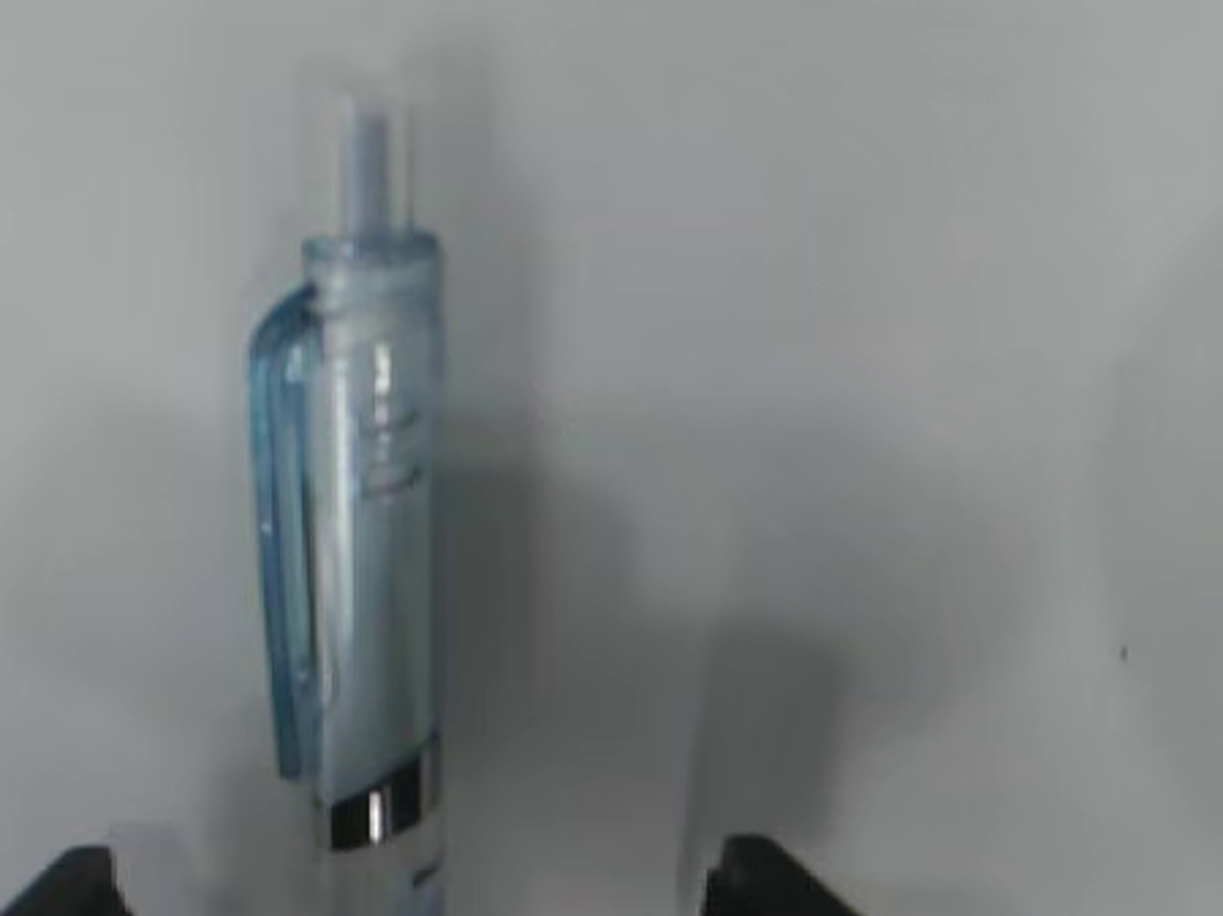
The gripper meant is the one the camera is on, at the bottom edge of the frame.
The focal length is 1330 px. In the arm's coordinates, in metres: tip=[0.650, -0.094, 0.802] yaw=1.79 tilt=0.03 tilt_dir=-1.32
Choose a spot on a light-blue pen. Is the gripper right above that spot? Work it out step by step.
Light-blue pen: at (373, 792)
Going straight down, the gripper lands at: (405, 881)
Gap right in the image ≈ -0.003 m
Gap up in the image ≈ 0.010 m
Image right, in the arm's axes = (cos(yaw), sin(yaw)) = (cos(1.79), sin(1.79)) = (-0.217, 0.976)
Image up, in the arm's axes = (-sin(yaw), cos(yaw)) = (-0.976, -0.217)
Move = gap right * image right + gap up * image up = -0.003 * (-0.217, 0.976) + 0.010 * (-0.976, -0.217) = (-0.009, -0.005) m
New position = tip + move = (0.650, -0.094) + (-0.009, -0.005) = (0.641, -0.099) m
Distance to move = sqrt((-0.009)^2 + (-0.005)^2) = 0.010 m
Lined up (within 0.02 m)? 0.010 < 0.02, so yes
